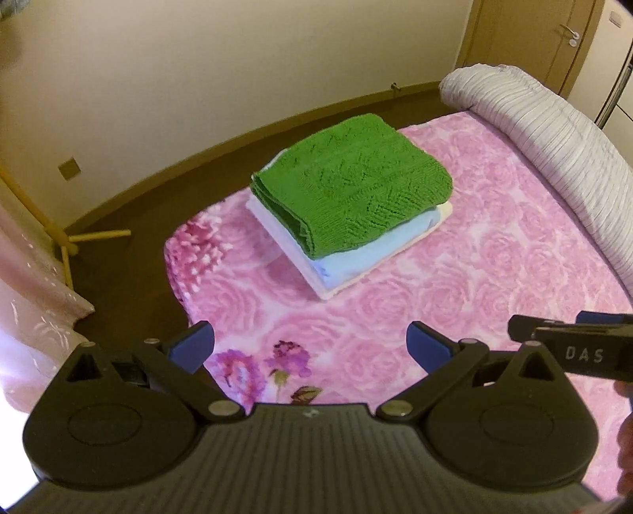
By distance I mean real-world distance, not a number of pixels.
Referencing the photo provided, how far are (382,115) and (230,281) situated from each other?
162.7cm

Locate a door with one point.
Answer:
[526, 35]

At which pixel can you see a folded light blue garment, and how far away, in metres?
(376, 253), 0.416 metres

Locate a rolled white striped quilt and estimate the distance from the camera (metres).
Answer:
(554, 157), 0.593 metres

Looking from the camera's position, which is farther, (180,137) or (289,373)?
(180,137)

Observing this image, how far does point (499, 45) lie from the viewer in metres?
1.37

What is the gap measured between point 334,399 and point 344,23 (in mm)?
1562

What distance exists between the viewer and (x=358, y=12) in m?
1.12

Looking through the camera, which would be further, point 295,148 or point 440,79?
point 440,79

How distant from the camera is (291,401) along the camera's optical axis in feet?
1.21

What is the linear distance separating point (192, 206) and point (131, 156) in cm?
38.7

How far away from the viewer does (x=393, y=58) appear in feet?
4.90

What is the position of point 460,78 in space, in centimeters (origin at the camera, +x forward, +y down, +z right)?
(77.1, -58.3, 50.2)

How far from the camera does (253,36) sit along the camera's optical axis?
100.3cm

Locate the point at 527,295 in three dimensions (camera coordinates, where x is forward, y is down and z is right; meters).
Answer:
(0.487, 0.090, 0.449)

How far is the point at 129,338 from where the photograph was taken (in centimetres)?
92.3

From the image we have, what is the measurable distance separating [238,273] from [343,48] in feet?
4.61

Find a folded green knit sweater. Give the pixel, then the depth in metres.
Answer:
(351, 185), 0.397 metres

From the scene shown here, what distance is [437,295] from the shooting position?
18.66 inches

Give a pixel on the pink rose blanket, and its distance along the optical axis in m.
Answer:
(474, 285), 0.492 m

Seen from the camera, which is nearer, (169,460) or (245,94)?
(169,460)

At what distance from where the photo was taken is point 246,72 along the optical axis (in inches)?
44.71

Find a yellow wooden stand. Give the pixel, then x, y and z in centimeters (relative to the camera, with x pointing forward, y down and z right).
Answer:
[67,237], at (89.6, -6.2, -99.1)
